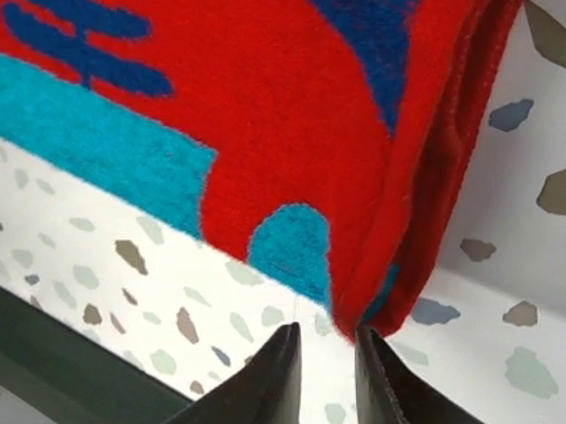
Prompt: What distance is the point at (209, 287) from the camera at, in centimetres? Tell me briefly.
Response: I'd say 23.5 cm.

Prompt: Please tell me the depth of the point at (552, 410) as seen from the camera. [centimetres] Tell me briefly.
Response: It's roughly 16.6 cm from the lens.

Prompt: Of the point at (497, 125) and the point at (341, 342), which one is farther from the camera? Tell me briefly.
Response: I think the point at (341, 342).

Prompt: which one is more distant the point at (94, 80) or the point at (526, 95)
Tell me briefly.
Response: the point at (94, 80)

